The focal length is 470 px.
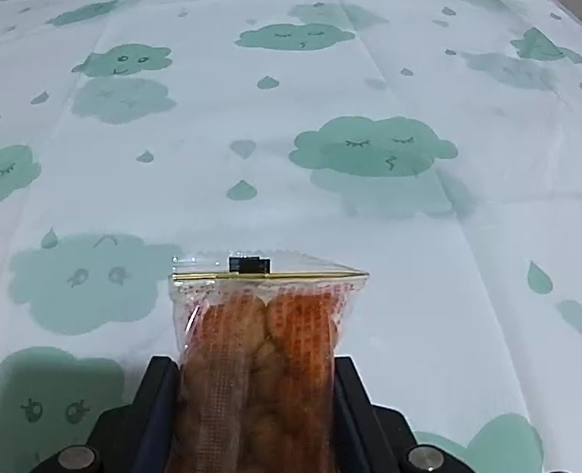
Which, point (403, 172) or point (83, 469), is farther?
point (403, 172)

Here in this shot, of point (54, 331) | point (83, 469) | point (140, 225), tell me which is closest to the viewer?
point (83, 469)

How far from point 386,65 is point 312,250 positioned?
0.145m

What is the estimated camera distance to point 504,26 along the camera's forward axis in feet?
1.003

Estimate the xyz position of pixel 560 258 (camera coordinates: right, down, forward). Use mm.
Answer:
(105, 8, 160)

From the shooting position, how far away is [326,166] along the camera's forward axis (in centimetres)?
19.3

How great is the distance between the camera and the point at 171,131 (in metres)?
0.210

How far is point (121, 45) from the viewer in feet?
0.923

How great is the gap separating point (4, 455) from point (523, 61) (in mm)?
338

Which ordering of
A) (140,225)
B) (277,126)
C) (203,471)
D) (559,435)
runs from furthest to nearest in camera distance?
(277,126) → (140,225) → (559,435) → (203,471)

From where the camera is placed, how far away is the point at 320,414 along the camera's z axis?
98mm

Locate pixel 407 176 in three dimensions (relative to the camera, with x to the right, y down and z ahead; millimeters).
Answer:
(48, -25, 189)

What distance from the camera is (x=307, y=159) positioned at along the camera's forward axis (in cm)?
19.6

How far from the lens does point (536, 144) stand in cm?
20.6

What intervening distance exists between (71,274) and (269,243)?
0.238ft

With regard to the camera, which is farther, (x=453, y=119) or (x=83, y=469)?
(x=453, y=119)

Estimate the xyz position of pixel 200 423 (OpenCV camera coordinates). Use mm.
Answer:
(-20, 41, 96)

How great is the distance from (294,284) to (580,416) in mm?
101

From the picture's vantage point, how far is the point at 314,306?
0.382ft

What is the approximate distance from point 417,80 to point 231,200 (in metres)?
0.134

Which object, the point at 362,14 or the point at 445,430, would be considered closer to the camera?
the point at 445,430

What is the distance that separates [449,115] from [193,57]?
0.495 feet

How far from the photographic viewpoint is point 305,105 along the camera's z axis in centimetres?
22.4
